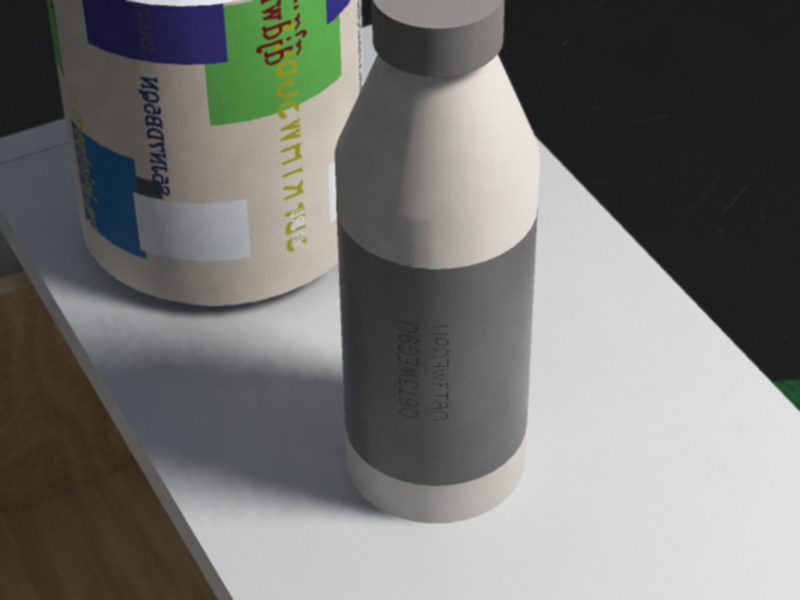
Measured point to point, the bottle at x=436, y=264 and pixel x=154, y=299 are 154 millimetres apart.
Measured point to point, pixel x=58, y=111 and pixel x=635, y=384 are 682 millimetres apart.
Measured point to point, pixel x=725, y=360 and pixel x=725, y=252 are 510 millimetres apart.
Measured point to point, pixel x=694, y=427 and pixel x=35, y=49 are 764 millimetres apart.
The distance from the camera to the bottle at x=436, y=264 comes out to 461 millimetres.
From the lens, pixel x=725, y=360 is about 569 millimetres away.
